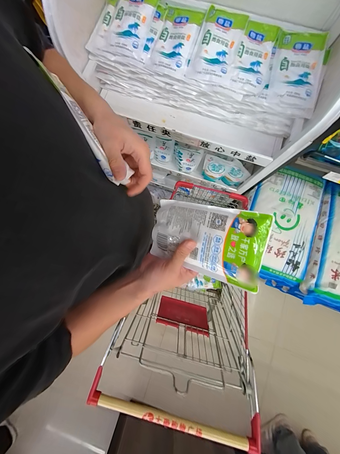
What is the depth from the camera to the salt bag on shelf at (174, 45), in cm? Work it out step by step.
Edge pixels: (187, 8), (164, 74)
Physical size parallel to the image plane ≈ 18.1 cm
Apparent size = sqrt((187 - 164)^2 + (74 - 8)^2) = 70 px
Focal length ≈ 190 px
Depth = focal length * physical size / apparent size = 190 * 18.1 / 70 = 49.1 cm
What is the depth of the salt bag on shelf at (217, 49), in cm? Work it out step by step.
Edge pixels: (228, 10), (204, 82)
Physical size parallel to the image plane ≈ 19.4 cm
Apparent size = sqrt((228 - 204)^2 + (82 - 10)^2) = 76 px
Depth = focal length * physical size / apparent size = 190 * 19.4 / 76 = 48.5 cm
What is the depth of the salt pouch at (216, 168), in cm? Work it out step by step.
Edge pixels: (203, 162), (227, 170)
Physical size parallel to the image plane ≈ 10.6 cm
Apparent size = sqrt((227 - 203)^2 + (170 - 162)^2) = 25 px
Depth = focal length * physical size / apparent size = 190 * 10.6 / 25 = 80.6 cm
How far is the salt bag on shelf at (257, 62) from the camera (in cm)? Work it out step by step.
Edge pixels: (262, 22), (243, 94)
Physical size parallel to the image plane ≈ 18.7 cm
Apparent size = sqrt((262 - 243)^2 + (94 - 22)^2) = 74 px
Depth = focal length * physical size / apparent size = 190 * 18.7 / 74 = 48.0 cm
